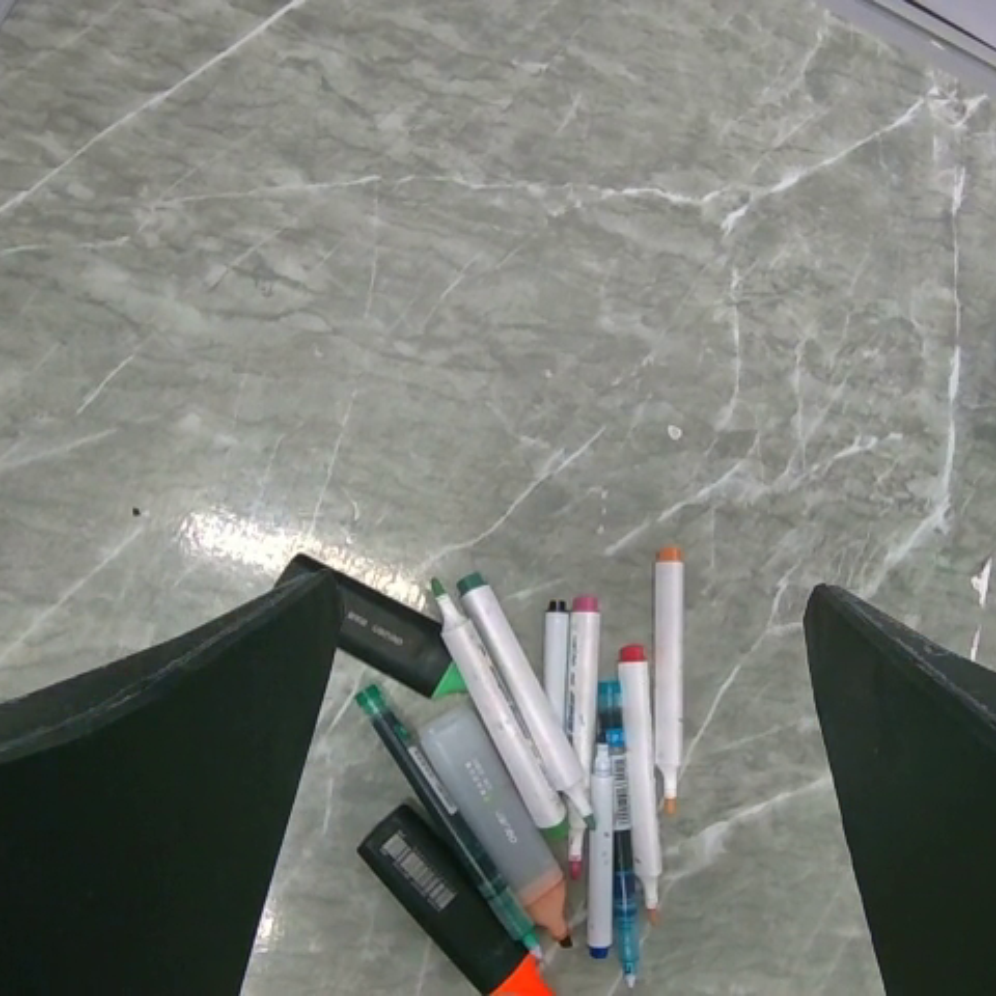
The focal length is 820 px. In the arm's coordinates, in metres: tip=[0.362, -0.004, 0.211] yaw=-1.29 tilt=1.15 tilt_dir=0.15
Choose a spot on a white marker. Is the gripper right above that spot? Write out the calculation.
White marker: pixel (461, 638)
Where the gripper would land: (459, 655)
Gap right in the image ≈ 0.001 m
Gap up in the image ≈ 0.006 m
Image right, in the arm's axes = (cos(yaw), sin(yaw)) = (cos(-1.29), sin(-1.29)) = (0.277, -0.961)
Image up, in the arm's axes = (-sin(yaw), cos(yaw)) = (0.961, 0.277)
Move = gap right × image right + gap up × image up = 0.001 × (0.277, -0.961) + 0.006 × (0.961, 0.277) = (0.006, 0.001) m
New position = tip + move = (0.362, -0.004) + (0.006, 0.001) = (0.368, -0.003) m
Length of the move = √(0.006² + 0.001²) = 0.006 m
Lined up (within 0.02 m)? 0.006 < 0.02, so yes
